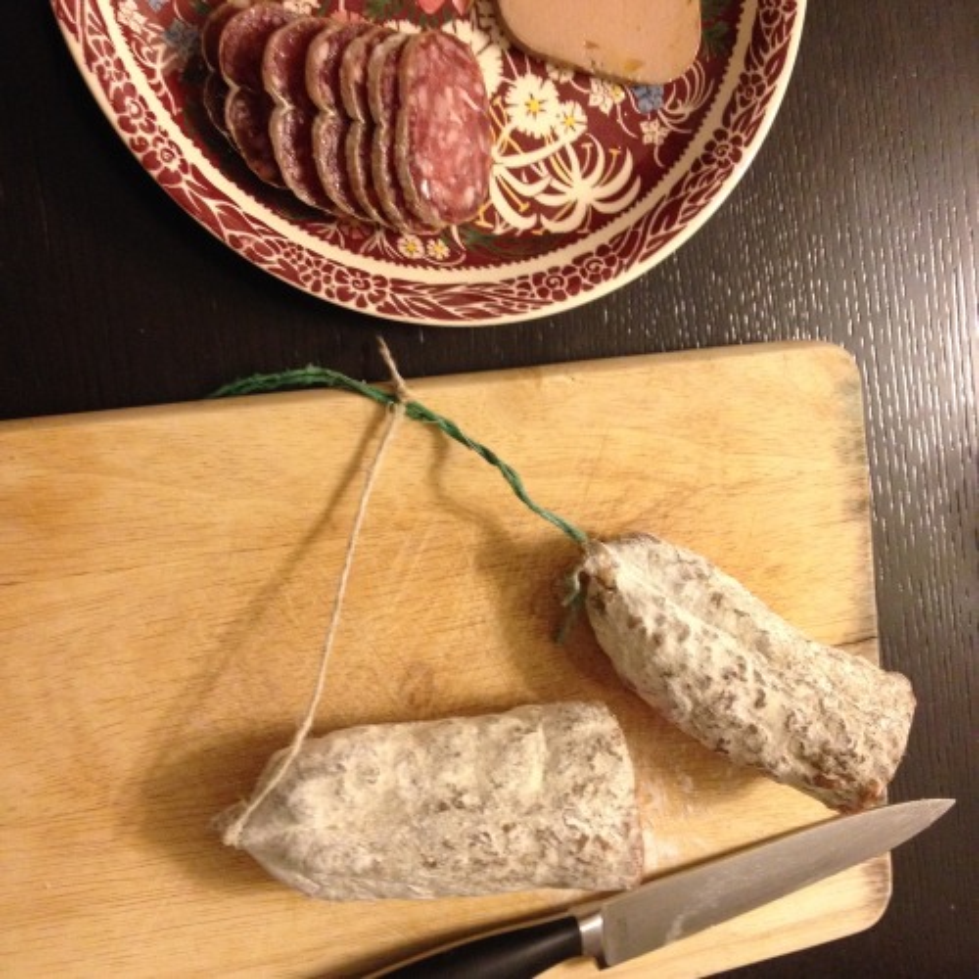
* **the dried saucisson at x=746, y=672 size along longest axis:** 11 centimeters
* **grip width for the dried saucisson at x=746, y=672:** 4 centimeters
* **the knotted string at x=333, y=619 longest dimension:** 14 centimeters
